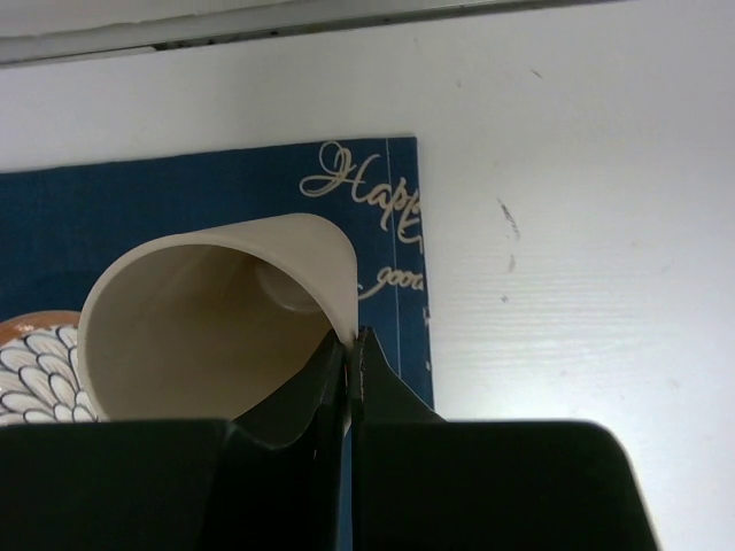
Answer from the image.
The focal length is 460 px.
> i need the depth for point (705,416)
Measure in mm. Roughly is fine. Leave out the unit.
283
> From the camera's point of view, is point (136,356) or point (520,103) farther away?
point (520,103)
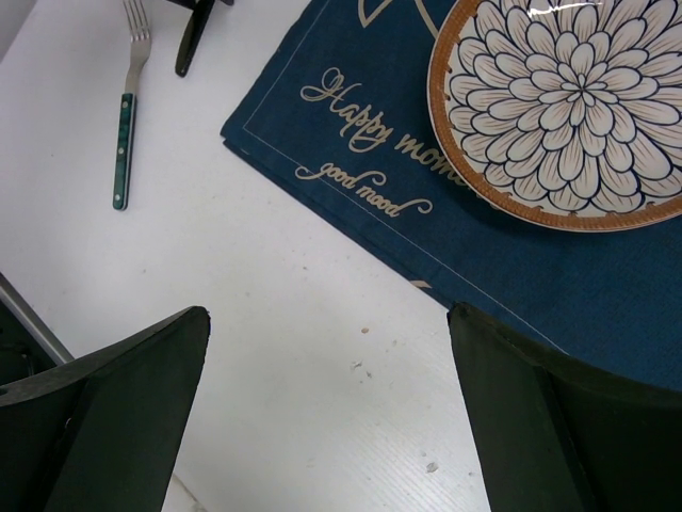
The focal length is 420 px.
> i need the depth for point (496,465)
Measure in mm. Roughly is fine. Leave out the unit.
106
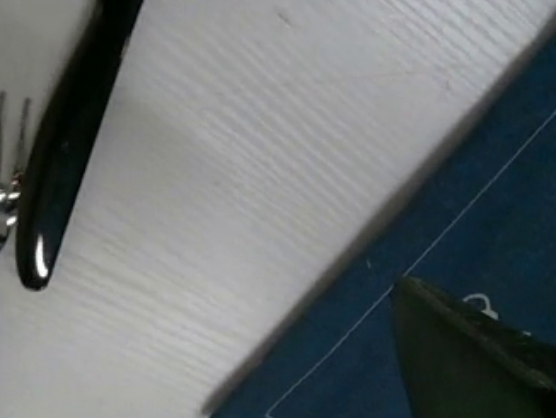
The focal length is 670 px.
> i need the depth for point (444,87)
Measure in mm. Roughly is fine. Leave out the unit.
222
